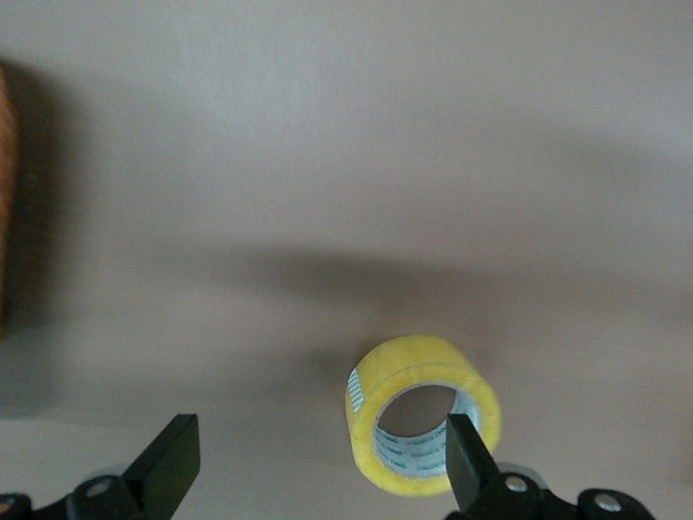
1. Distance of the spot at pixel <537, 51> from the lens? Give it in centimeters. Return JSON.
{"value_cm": 29.0}
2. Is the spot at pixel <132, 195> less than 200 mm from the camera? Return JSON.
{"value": false}
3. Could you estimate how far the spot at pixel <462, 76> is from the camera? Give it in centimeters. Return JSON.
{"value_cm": 28.8}
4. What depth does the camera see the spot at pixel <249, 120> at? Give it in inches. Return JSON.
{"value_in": 11.0}
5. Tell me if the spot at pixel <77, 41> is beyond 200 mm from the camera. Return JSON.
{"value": true}
